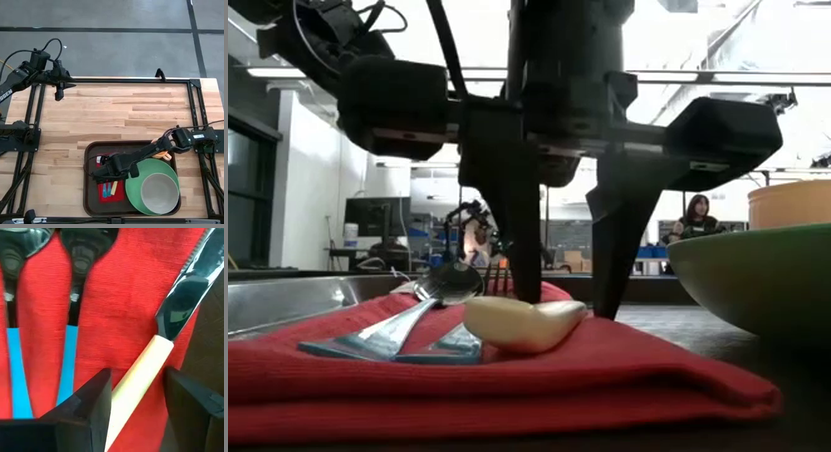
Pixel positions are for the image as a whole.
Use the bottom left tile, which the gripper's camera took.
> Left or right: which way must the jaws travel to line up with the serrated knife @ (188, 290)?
right
